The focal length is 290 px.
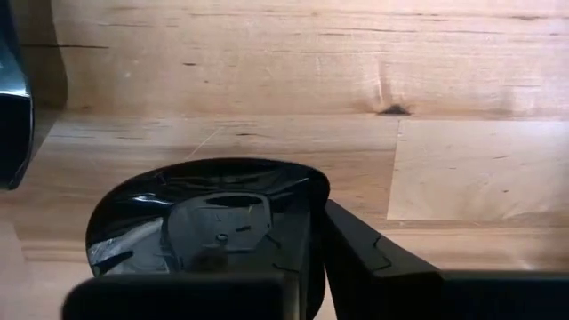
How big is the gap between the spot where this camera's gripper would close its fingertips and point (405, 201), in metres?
0.042

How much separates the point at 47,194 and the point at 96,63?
0.065 metres

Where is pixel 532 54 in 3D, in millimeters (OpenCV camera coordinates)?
(88, -38, 104)

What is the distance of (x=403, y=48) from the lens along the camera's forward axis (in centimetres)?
10.5

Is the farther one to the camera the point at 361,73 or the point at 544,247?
the point at 544,247

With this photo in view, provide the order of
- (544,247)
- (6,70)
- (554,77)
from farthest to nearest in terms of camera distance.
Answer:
(544,247)
(554,77)
(6,70)

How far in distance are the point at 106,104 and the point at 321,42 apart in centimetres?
8.7

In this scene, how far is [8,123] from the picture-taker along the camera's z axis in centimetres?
8.5

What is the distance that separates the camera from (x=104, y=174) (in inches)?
4.87

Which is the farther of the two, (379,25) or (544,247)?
(544,247)

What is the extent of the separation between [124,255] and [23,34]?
0.091 metres

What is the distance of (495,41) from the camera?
10.3cm

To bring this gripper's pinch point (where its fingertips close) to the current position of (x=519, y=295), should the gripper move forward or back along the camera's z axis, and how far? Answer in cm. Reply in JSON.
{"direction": "back", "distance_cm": 7.3}

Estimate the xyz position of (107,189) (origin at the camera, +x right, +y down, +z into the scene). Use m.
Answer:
(-0.080, 0.013, 0.126)

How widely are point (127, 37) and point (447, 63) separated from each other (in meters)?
0.119

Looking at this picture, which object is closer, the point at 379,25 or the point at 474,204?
the point at 379,25

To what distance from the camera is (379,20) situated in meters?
0.102

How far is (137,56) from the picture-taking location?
0.108m

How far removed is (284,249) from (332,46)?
0.075 metres

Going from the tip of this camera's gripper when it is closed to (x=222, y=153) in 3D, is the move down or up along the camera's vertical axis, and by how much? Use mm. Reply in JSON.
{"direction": "up", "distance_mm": 21}

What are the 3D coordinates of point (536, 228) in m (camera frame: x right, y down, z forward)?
(0.109, 0.030, 0.126)

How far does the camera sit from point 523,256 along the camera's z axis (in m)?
0.131

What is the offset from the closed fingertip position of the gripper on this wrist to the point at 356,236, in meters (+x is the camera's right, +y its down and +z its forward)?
(0.007, 0.001, -0.034)

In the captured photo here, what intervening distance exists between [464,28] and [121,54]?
0.414 ft

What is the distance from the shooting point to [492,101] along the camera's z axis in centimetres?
11.0

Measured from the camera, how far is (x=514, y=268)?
13.3 cm

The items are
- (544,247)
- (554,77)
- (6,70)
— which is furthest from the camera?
(544,247)
